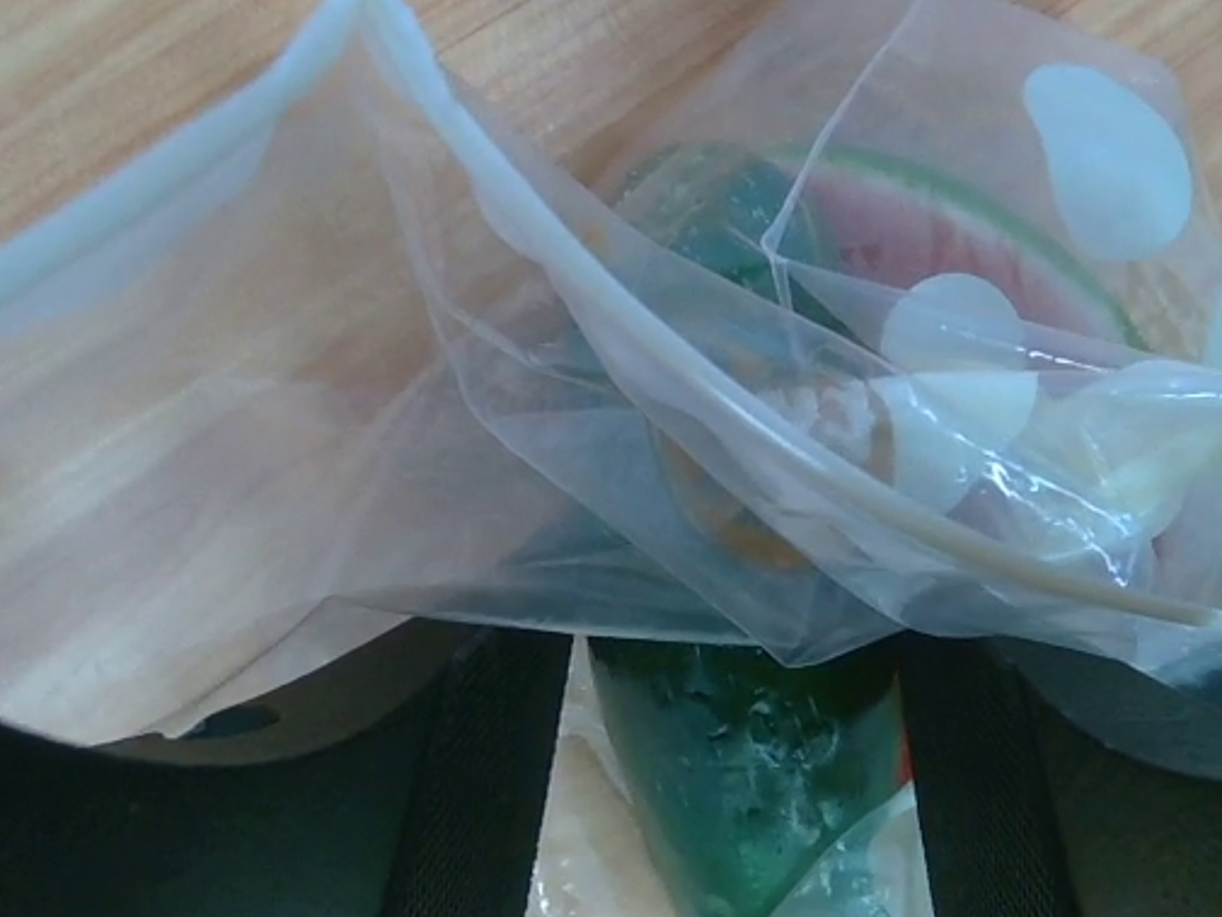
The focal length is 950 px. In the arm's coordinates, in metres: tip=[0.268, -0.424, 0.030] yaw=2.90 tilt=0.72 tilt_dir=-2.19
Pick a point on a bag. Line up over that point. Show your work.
Bag: pixel (865, 352)
Spot straight below the gripper: (732, 550)
Offset right in the picture: about -0.004 m
Offset up in the picture: about 0.039 m
Picture right, in the arm's axes = (cos(yaw), sin(yaw)) = (cos(2.90), sin(2.90)) = (-0.971, 0.239)
Picture up, in the arm's axes = (-sin(yaw), cos(yaw)) = (-0.239, -0.971)
Move = offset right * picture right + offset up * picture up = -0.004 * (-0.971, 0.239) + 0.039 * (-0.239, -0.971) = (-0.005, -0.039) m
New position = tip + move = (0.268, -0.424) + (-0.005, -0.039) = (0.263, -0.463) m
Length of the move = sqrt((-0.005)^2 + (-0.039)^2) = 0.039 m
Lined up before the move (within 0.02 m)? 0.039 >= 0.02, so no
